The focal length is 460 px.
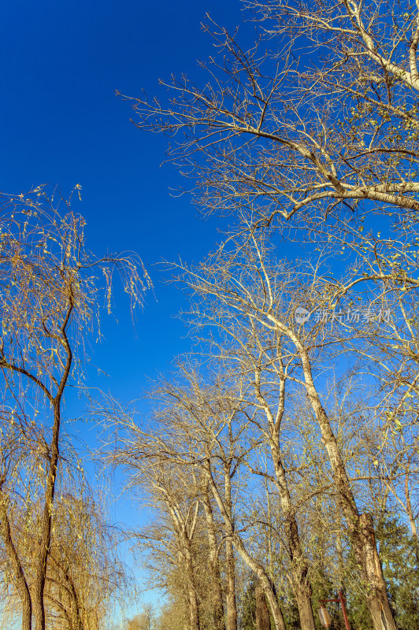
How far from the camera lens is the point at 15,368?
3.98 meters

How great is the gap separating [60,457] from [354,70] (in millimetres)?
5723

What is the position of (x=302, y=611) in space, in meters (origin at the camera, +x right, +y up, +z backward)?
(1.83, -5.82, -8.97)

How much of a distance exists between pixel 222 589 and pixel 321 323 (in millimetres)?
12039

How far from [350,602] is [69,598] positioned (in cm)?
1450

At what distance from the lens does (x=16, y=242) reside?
4.23m

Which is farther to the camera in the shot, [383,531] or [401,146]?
[383,531]

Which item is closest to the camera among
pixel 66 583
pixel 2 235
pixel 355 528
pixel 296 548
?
pixel 2 235

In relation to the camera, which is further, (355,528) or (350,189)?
(355,528)

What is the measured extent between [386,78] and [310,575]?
30.4ft

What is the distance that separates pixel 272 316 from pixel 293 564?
5304mm

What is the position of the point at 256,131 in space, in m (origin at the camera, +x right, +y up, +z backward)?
(0.54, 2.11, -5.26)

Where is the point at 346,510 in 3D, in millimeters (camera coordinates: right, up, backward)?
(2312, -3311, -7730)

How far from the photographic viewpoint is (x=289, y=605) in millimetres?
17125

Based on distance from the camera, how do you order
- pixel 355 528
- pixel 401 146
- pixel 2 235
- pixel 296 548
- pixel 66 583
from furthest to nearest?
pixel 296 548
pixel 355 528
pixel 66 583
pixel 401 146
pixel 2 235

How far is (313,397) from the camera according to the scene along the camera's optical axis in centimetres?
910

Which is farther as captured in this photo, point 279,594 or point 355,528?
point 279,594

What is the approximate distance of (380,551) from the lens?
45.1 ft

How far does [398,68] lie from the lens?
535 centimetres

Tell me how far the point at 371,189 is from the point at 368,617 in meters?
16.0

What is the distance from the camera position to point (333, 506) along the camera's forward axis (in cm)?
968

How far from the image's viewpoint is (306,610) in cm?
892

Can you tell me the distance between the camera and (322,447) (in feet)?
35.9
